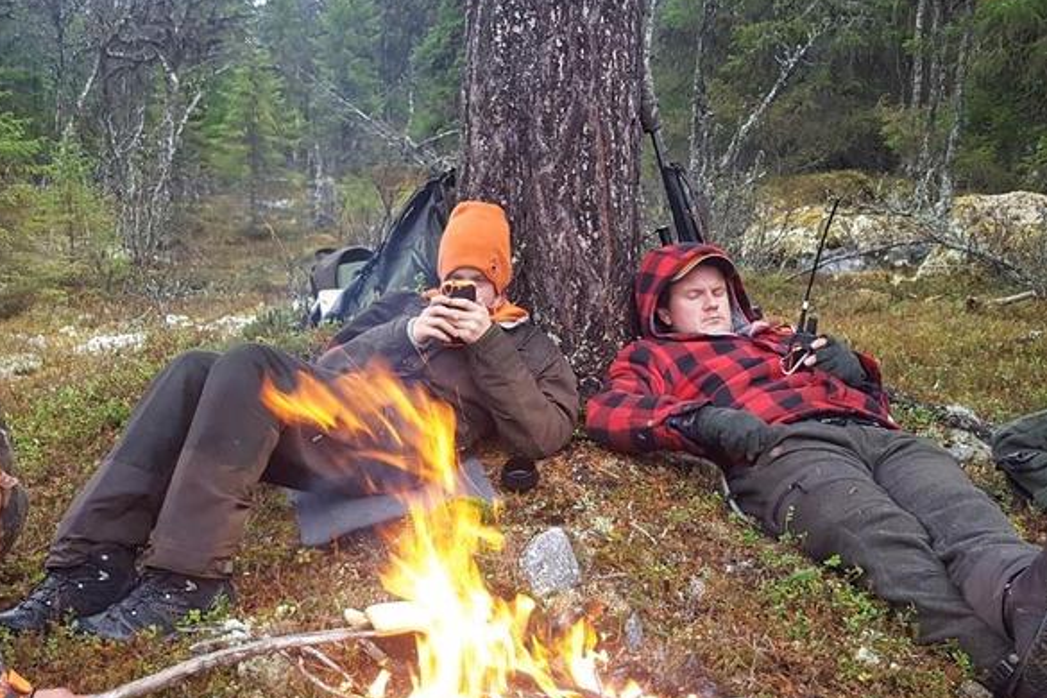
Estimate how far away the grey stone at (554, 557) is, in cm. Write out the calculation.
Opposite edges: (540, 531), (561, 593)
True size ≈ 28.4 cm
Size in the image = √((561 - 540)² + (593 - 531)²) = 65 px
Focal length ≈ 880 px
Depth = focal length · true size / size in the image = 880 · 28.4 / 65 = 384.5 cm
